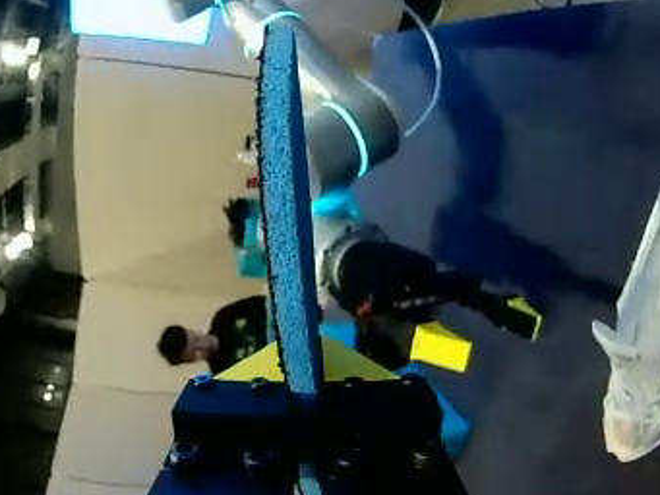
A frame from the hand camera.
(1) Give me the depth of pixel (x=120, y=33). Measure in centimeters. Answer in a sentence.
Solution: That's 145.1 centimeters.
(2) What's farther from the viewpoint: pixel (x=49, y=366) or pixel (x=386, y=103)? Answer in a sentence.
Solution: Pixel (x=49, y=366) is further.
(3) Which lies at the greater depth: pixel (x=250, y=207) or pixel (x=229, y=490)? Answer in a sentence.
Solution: It would be pixel (x=250, y=207).
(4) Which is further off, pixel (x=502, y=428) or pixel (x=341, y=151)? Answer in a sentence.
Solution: Pixel (x=502, y=428), it's more distant.
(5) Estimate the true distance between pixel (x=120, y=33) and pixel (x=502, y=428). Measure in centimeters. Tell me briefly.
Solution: About 191.2 centimeters apart.
